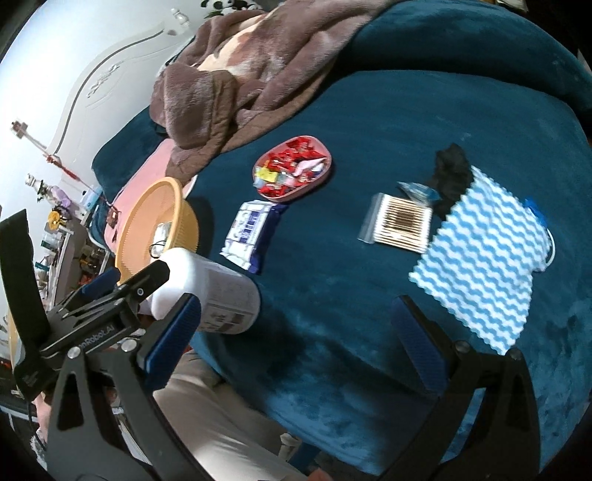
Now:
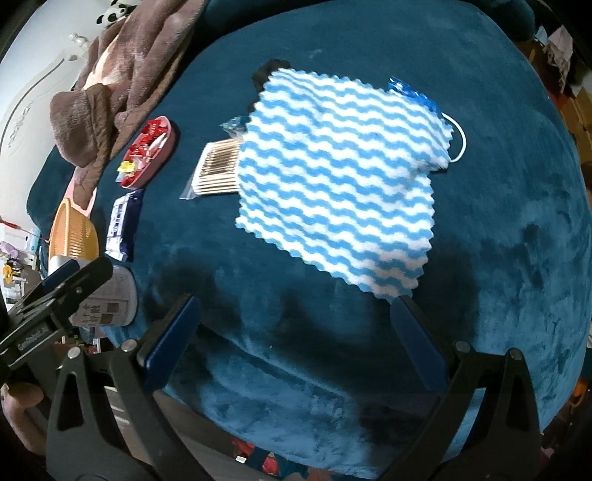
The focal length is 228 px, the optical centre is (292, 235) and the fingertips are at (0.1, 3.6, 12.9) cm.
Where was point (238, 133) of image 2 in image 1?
[425, 202]
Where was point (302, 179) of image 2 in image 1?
[473, 261]
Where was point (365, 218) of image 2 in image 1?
[498, 296]
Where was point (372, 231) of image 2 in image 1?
[500, 306]
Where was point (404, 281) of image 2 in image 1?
[509, 340]
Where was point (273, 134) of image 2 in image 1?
[467, 223]
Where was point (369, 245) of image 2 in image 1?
[499, 315]
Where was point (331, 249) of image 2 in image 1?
[476, 313]
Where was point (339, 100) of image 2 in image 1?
[503, 209]
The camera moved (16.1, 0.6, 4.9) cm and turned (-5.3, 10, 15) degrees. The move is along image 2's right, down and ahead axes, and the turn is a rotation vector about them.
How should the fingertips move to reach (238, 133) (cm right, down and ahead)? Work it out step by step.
Match in image 1: (425, 202)
Lens distortion: too large to triangulate
Depth ≈ 22.5 cm
Right of the camera ≈ -5.9 cm
Down from the camera ≈ -11.1 cm
From the fingertips = (right, down, depth) − fingertips = (-5.9, -11.1, 22.5) − (0.1, 3.6, 12.9) = (-6.0, -14.7, 9.6) cm
Would the fingertips close on that exact spot? no
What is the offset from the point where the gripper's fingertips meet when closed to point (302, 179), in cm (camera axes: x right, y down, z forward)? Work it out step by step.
Match in image 1: (473, 261)
Lens distortion: too large to triangulate
Depth ≈ 18.1 cm
Right of the camera = (x − centre x) × depth / focal length = (302 − 292) × 18.1 / 228 = 0.8 cm
Down from the camera = (y − centre y) × depth / focal length = (179 − 235) × 18.1 / 228 = -4.4 cm
From the fingertips = (right, down, depth) − fingertips = (0.8, -4.4, 18.1) − (0.1, 3.6, 12.9) = (0.7, -8.0, 5.2) cm
Would the fingertips close on that exact spot? no
